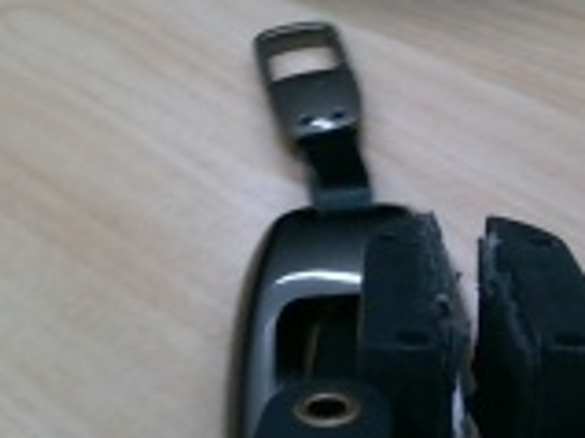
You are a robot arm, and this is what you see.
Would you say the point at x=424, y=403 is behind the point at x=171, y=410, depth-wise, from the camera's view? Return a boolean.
false
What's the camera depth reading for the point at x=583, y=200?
16.3 centimeters
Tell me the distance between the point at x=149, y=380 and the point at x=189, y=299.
1.8 centimeters
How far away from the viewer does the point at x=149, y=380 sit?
14.8 centimeters
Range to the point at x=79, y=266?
16.7 centimeters
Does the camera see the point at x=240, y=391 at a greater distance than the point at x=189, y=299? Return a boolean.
false
